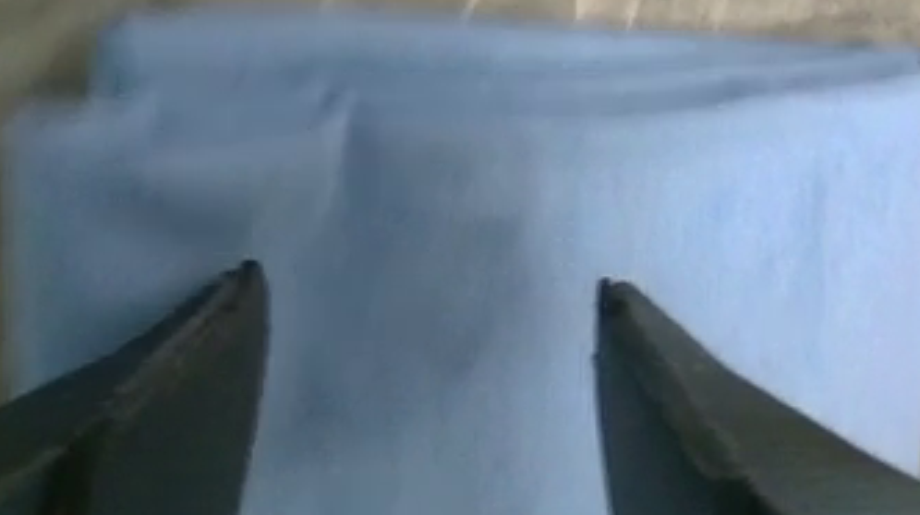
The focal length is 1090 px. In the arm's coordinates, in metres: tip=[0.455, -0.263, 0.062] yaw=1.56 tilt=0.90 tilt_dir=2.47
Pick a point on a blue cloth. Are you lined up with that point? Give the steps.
Blue cloth: at (433, 184)
Where the gripper would land if lowered straight down: (355, 265)
Offset right in the image: about 0.014 m
Offset up in the image: about 0.011 m
Image right, in the arm's axes = (cos(yaw), sin(yaw)) = (cos(1.56), sin(1.56)) = (0.011, 1.000)
Image up, in the arm's axes = (-sin(yaw), cos(yaw)) = (-1.000, 0.011)
Move = offset right * image right + offset up * image up = 0.014 * (0.011, 1.000) + 0.011 * (-1.000, 0.011) = (-0.011, 0.014) m
Target = tip + move = (0.455, -0.263) + (-0.011, 0.014) = (0.444, -0.249) m
Distance to move = sqrt((-0.011)^2 + 0.014^2) = 0.018 m
Lined up (within 0.02 m)? 0.018 < 0.02, so yes
